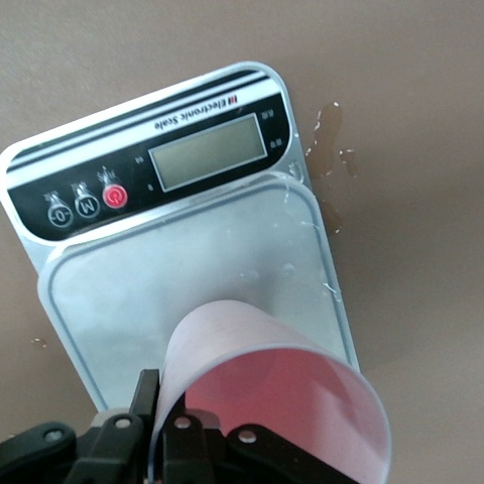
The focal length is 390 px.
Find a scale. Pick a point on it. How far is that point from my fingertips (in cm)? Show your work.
Where the fingertips would meet: pixel (162, 394), depth ≈ 16.4 cm
Scale: pixel (166, 204), depth ≈ 19.6 cm
Ahead = object depth - fingertip depth = 19.6 - 16.4 = 3.2 cm
Right of the fingertips ≈ 0.0 cm
Down from the fingertips ≈ -8.3 cm
Distance = sqrt(ahead^2 + right^2 + down^2) = sqrt(3.2^2 + 0.0^2 + (-8.3)^2) = 8.9 cm
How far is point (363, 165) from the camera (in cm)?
21.9
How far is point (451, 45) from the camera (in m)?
0.203
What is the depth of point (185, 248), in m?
0.190
